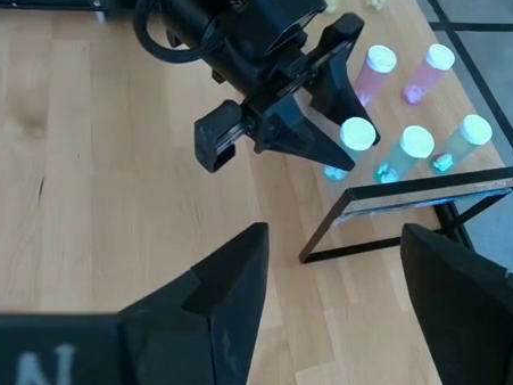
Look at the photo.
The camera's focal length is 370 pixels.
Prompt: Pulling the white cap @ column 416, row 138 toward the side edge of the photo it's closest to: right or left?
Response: right

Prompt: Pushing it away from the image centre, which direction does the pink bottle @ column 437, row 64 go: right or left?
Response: right

